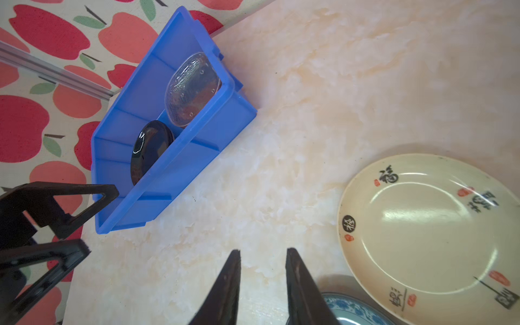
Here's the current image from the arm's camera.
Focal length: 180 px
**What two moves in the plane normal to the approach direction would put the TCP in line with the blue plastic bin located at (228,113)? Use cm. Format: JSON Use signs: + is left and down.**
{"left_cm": 4.9, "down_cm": -1.6}

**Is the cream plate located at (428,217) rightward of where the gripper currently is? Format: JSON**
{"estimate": true}

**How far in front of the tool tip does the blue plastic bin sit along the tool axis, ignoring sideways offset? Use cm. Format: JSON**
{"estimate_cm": 21.3}

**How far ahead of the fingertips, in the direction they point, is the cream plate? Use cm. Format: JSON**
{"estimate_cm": 7.7}

